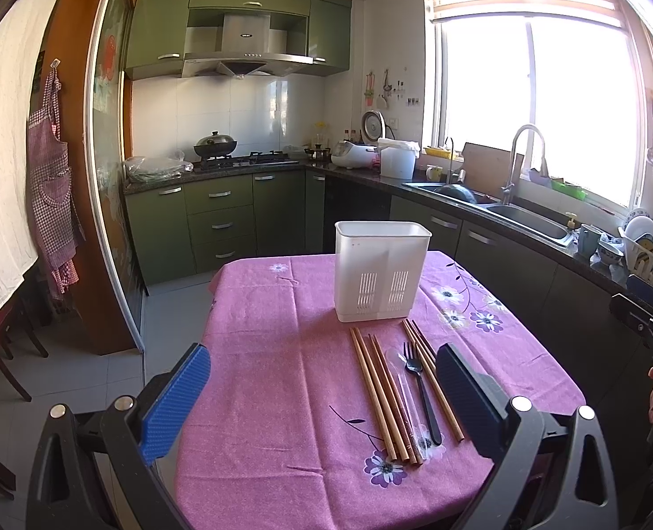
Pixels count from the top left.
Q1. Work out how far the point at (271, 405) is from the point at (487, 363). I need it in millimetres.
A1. 329 mm

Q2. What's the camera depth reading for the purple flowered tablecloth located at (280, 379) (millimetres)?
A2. 336 mm

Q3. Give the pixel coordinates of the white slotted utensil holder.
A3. (382, 271)

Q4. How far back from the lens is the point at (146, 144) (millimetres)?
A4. 1637 mm

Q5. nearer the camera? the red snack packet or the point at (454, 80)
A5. can't see any red snack packet

